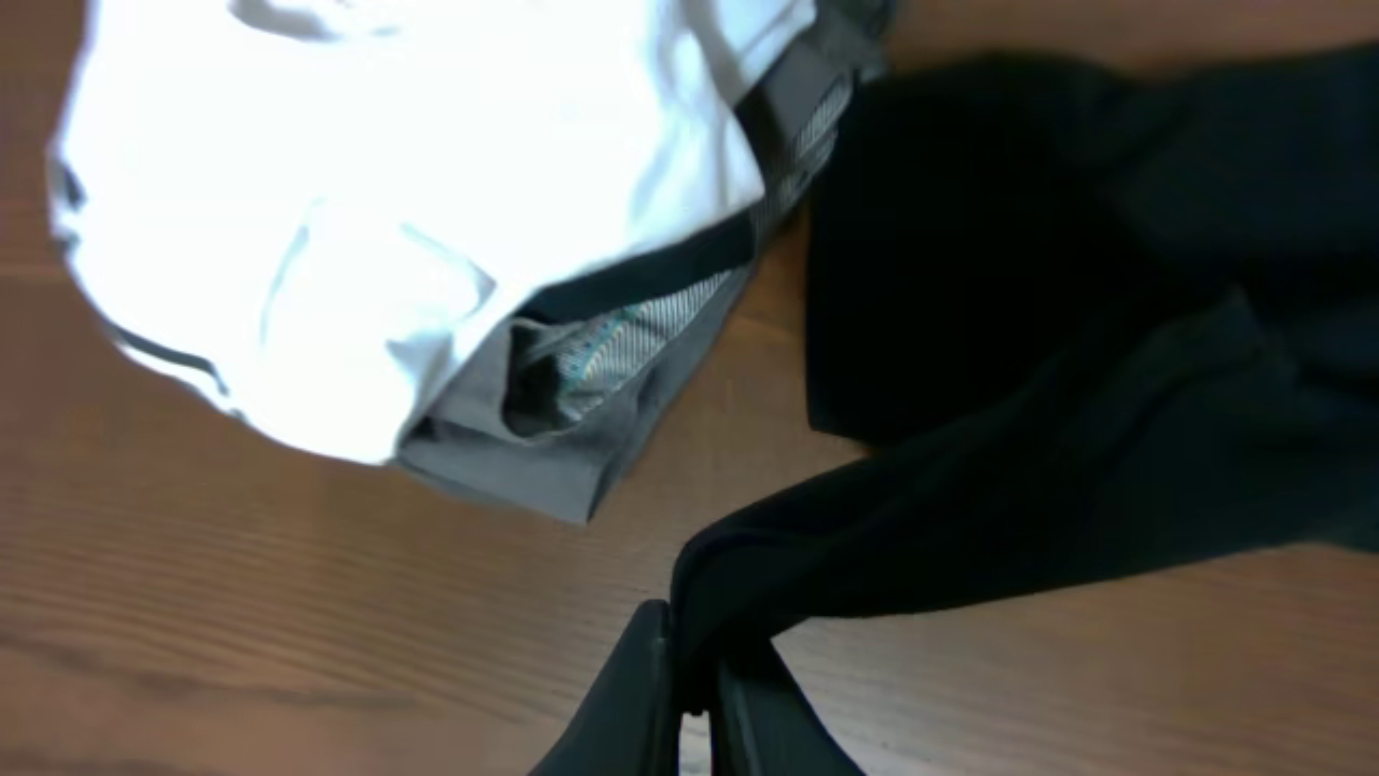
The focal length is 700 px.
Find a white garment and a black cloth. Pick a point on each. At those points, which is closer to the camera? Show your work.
White garment: pixel (391, 162), depth: about 19.3 cm
Black cloth: pixel (1117, 417), depth: about 26.8 cm
Comparison: 19.3 < 26.8
Closer: white garment
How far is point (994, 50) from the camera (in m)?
0.313
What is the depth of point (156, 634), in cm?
34.6
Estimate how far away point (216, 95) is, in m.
0.190
